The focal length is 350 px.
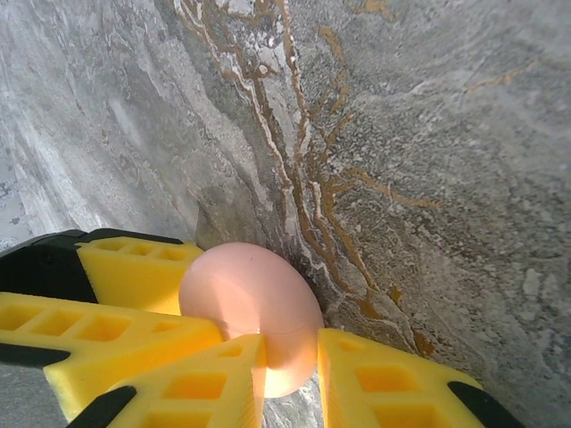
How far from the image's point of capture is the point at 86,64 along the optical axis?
17.6cm

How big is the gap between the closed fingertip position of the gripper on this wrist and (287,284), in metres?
0.016

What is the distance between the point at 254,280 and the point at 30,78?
284mm

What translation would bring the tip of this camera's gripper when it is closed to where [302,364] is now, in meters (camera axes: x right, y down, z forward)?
(0.003, 0.006, 0.002)

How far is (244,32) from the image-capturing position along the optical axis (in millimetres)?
91

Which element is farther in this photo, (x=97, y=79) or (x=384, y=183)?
(x=97, y=79)

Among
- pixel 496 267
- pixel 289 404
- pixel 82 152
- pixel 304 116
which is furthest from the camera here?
pixel 82 152

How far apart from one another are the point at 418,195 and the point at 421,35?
2.9 centimetres

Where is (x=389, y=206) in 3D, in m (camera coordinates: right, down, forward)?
(0.022, -0.002, 0.075)

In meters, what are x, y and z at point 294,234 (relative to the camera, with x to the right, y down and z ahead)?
(0.002, 0.006, 0.101)

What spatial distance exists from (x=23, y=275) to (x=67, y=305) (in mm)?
45

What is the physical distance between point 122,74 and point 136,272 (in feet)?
0.286

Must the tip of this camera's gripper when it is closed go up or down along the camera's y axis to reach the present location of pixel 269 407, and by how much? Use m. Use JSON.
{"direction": "down", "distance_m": 0.046}

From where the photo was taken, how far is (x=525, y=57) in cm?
5.1

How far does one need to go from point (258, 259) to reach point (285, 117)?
0.129 feet

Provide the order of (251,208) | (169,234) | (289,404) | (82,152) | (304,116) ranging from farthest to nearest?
1. (82,152)
2. (169,234)
3. (289,404)
4. (251,208)
5. (304,116)

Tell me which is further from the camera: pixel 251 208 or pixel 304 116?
pixel 251 208

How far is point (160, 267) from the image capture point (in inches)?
4.89

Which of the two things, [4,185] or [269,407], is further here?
[4,185]

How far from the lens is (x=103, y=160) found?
0.202 metres

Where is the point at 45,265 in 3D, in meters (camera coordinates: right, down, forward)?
(-0.089, 0.019, 0.128)

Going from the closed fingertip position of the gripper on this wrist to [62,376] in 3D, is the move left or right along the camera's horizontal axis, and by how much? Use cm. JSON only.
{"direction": "left", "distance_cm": 5.0}

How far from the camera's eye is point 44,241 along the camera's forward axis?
130 mm

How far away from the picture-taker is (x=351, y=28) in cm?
6.9

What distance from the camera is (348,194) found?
82 millimetres

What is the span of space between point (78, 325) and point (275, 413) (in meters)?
0.090

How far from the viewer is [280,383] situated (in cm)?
9.8
